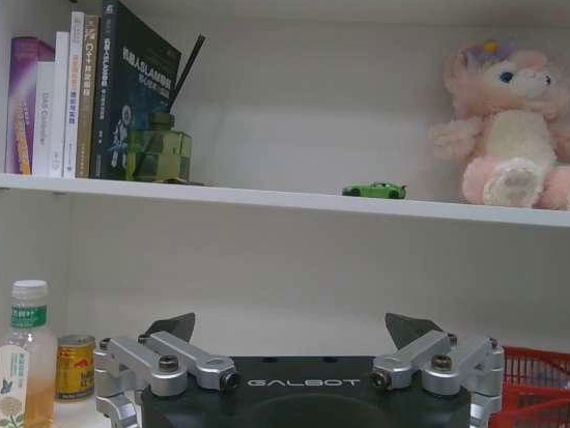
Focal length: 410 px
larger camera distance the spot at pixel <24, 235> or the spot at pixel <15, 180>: spot at pixel <24, 235>
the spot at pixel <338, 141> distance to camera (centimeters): 73.6
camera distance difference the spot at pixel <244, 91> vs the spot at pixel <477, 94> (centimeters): 12.0
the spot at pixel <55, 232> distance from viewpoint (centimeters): 71.5
